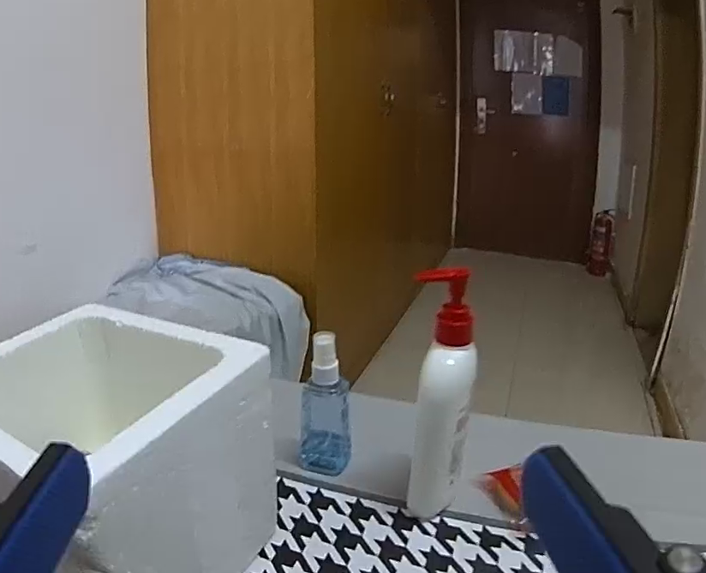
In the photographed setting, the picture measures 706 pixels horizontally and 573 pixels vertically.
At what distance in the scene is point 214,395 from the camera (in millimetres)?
277

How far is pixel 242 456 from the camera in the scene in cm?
31.3

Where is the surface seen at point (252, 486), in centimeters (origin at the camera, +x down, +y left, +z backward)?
(13.5, 6.6, -33.0)

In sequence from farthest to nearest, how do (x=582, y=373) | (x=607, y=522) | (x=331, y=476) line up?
(x=582, y=373) → (x=331, y=476) → (x=607, y=522)

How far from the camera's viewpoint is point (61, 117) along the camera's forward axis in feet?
4.013

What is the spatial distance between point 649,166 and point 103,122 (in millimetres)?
2531

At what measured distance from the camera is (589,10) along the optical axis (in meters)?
3.064

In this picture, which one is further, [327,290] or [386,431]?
[327,290]

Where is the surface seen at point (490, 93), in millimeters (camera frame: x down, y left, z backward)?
(-1378, -1006, -3515)

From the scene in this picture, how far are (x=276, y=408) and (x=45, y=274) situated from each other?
1.050 metres

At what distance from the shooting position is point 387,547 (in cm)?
36.7

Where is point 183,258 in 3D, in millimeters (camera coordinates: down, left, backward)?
(-95, 557, -1674)

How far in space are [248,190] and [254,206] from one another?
0.054m

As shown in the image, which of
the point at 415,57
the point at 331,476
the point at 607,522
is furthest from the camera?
the point at 415,57

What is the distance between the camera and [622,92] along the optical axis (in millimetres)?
3172

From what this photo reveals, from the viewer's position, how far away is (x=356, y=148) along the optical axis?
1752 mm

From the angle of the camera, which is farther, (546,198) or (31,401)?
(546,198)

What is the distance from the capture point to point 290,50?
1.351m

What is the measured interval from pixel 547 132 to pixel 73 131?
124.24 inches

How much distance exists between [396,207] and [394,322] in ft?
1.884

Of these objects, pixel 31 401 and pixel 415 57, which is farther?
pixel 415 57

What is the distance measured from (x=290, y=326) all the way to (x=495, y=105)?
2767mm

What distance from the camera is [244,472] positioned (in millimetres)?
319
